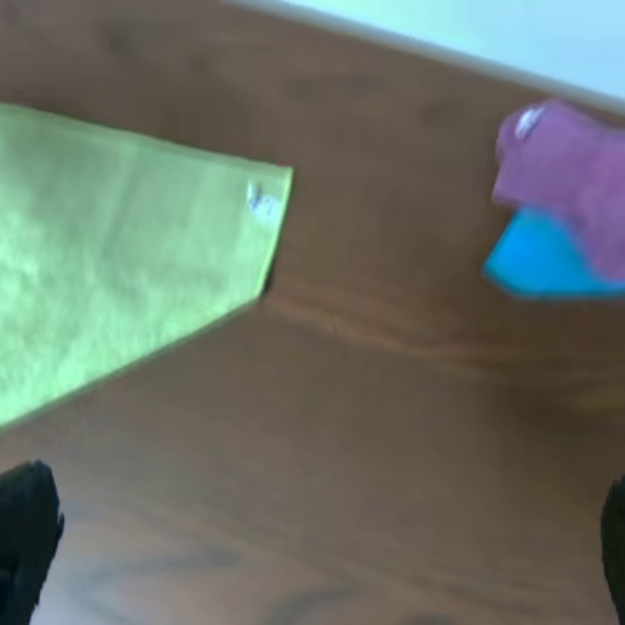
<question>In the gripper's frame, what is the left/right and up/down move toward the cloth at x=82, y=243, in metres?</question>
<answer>0.208 left, 0.074 down</answer>
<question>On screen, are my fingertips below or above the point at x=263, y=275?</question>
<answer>below</answer>
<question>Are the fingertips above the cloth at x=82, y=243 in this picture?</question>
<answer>no</answer>
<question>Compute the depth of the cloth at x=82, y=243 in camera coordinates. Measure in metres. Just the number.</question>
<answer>0.472</answer>
